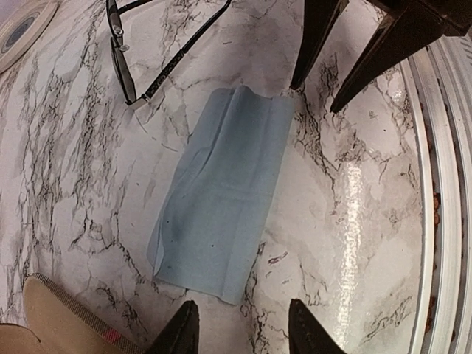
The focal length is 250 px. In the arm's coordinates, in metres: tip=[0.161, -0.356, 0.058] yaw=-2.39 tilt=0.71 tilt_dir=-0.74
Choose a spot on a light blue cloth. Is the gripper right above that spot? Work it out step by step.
Light blue cloth: at (203, 243)
Where the gripper would land: (249, 293)
Gap right in the image ≈ -0.026 m
Gap up in the image ≈ 0.031 m
Image right, in the arm's axes = (cos(yaw), sin(yaw)) = (cos(-2.39), sin(-2.39)) = (-0.731, -0.683)
Image up, in the arm's axes = (-sin(yaw), cos(yaw)) = (0.683, -0.731)
Move = gap right × image right + gap up × image up = -0.026 × (-0.731, -0.683) + 0.031 × (0.683, -0.731) = (0.040, -0.005) m
New position = tip + move = (0.161, -0.356) + (0.040, -0.005) = (0.201, -0.361) m
Distance to move = √(0.040² + (-0.005)²) = 0.040 m
Lined up (within 0.02 m)? 0.040 ≥ 0.02, so no
